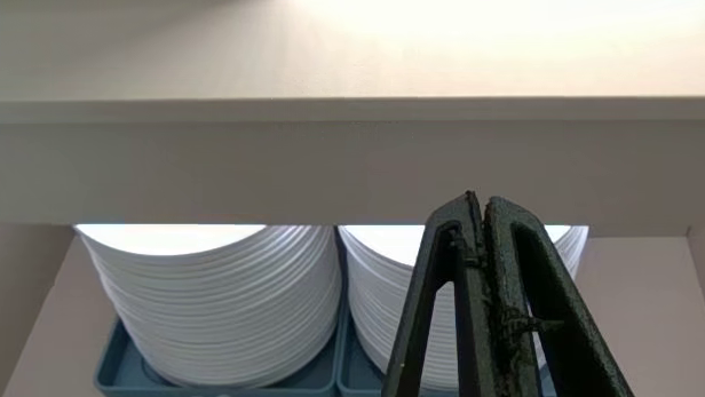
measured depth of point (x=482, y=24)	16.6 in
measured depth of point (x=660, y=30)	15.9 in
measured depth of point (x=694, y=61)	15.0 in
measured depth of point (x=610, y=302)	34.6 in
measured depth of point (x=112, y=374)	33.4 in
